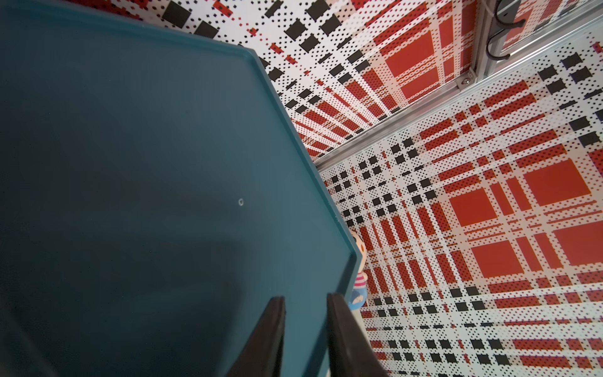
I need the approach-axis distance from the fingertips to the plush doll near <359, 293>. about 26.2 centimeters
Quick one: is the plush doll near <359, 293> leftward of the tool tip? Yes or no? no
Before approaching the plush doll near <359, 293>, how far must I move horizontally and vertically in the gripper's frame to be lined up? 12.9 centimeters right; 33.3 centimeters down
